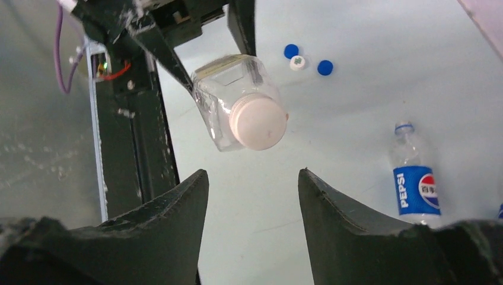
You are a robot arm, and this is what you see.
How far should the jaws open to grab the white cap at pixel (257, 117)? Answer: About 4.1cm.
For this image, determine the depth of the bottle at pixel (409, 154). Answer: About 43.5cm.
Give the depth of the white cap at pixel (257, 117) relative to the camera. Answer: About 17.8cm.
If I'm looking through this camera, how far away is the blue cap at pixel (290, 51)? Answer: About 52.8cm.
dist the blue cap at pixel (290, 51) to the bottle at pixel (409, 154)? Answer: About 29.7cm.
